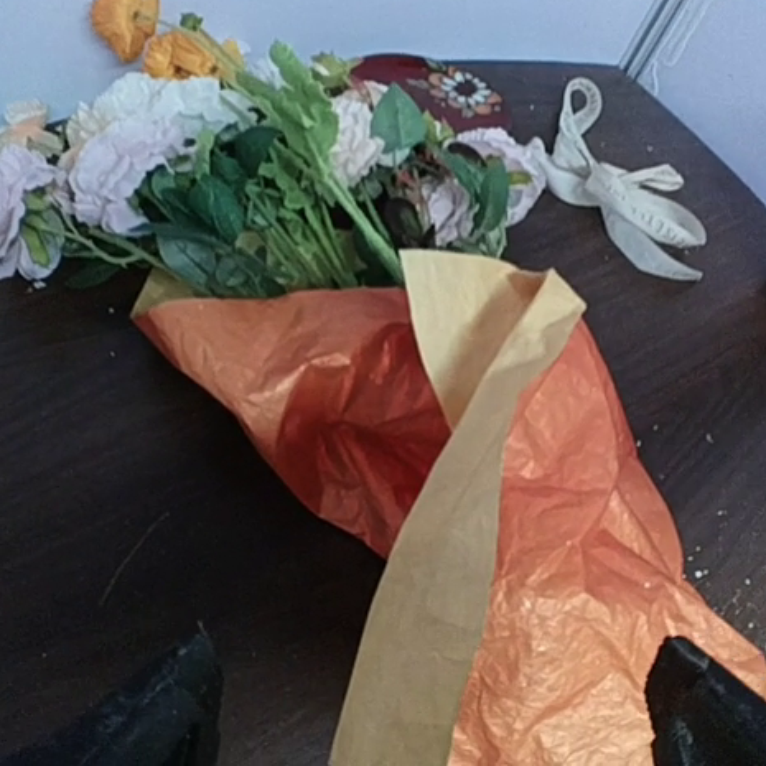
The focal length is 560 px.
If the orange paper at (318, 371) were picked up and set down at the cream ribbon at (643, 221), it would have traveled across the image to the right.
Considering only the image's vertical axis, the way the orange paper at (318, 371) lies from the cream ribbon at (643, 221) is down.
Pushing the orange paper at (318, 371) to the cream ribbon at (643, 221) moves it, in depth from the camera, farther
